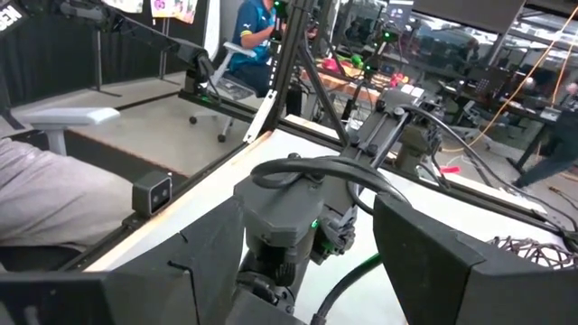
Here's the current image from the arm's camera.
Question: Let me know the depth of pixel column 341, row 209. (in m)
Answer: 0.291

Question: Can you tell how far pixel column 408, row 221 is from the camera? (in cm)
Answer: 8.0

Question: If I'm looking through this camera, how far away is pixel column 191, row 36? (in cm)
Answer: 359.9

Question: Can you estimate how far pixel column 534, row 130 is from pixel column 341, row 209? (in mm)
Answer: 4704

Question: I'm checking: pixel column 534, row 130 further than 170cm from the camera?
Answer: Yep

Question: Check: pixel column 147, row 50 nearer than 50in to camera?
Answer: Nope

